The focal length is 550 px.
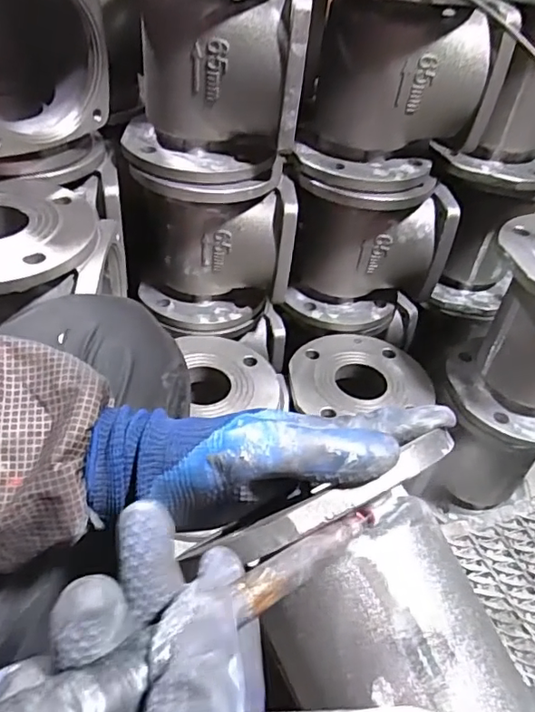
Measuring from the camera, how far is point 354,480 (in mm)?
255

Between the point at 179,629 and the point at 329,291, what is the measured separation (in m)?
0.607

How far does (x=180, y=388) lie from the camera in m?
0.376

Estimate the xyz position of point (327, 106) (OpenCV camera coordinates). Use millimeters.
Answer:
(71, -295, 654)

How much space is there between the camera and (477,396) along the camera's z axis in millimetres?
646

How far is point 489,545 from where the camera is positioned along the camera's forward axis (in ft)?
1.714

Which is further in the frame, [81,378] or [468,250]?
[468,250]

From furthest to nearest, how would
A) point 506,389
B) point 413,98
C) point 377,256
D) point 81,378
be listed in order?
point 377,256 → point 506,389 → point 413,98 → point 81,378

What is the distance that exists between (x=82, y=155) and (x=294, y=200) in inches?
9.21

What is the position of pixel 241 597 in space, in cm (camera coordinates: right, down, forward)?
(-1.0, 9.2, 21.0)

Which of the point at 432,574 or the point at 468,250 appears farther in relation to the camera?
the point at 468,250

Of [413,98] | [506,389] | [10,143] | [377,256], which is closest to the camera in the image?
[10,143]

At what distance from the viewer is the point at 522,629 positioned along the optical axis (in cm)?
47.3

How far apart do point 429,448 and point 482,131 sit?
18.81 inches

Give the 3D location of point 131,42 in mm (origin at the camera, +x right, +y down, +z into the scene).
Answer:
(-163, -377, 664)

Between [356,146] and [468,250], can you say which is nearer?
[356,146]

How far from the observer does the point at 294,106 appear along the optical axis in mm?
531

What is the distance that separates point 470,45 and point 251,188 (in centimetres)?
25.4

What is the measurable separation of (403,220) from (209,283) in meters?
0.250

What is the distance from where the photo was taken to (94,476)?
0.873 feet

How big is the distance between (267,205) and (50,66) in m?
0.269

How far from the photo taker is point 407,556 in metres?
0.287

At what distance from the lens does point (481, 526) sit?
0.532 meters
